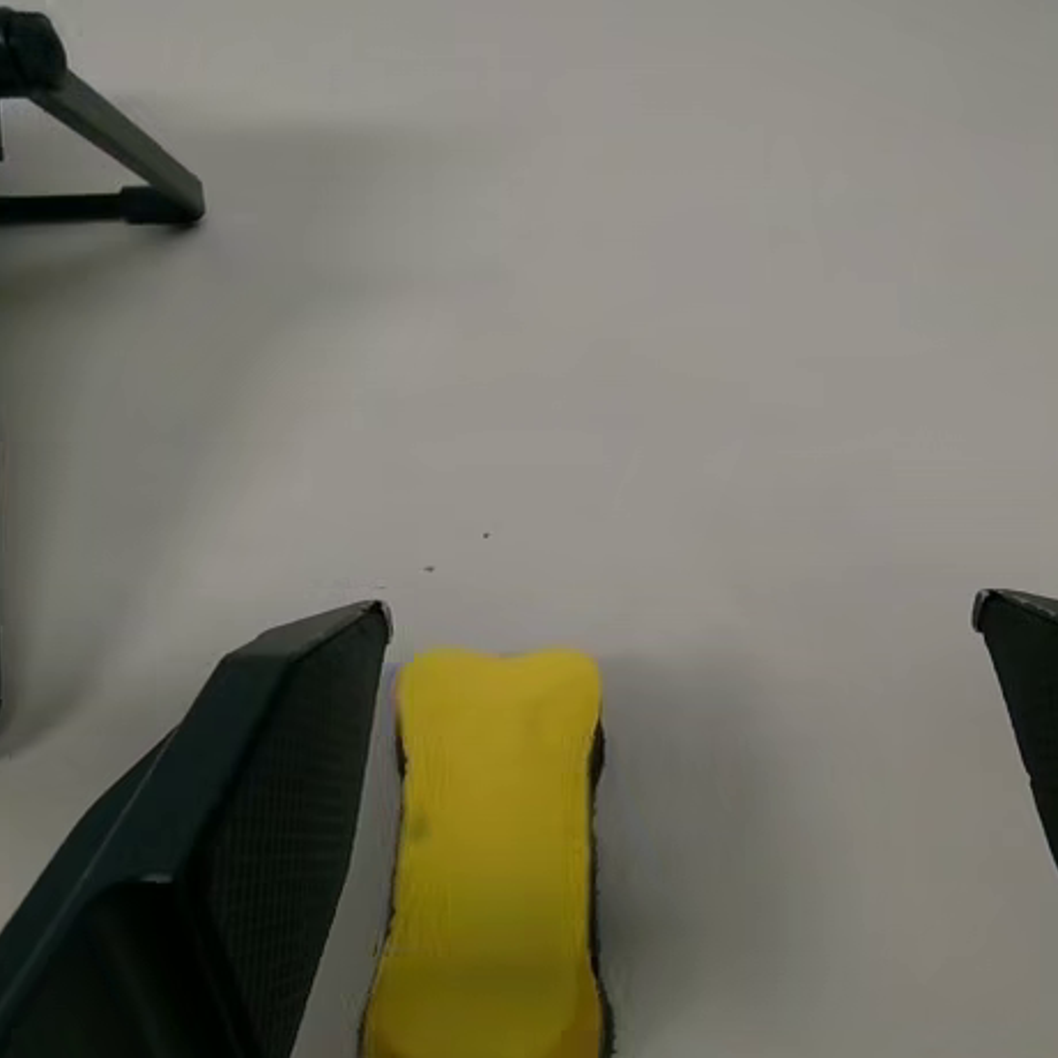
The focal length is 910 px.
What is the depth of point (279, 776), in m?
0.071
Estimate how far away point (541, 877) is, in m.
0.140
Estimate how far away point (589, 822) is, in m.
0.148
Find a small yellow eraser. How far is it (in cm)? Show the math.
Location: (481, 856)
Endpoints: (392, 876), (594, 876)
Apparent span = 594 - 392 = 202 px
True span ≈ 3.1 cm
Depth = focal length * true span / apparent span = 910 * 3.1 / 202 = 14.0 cm
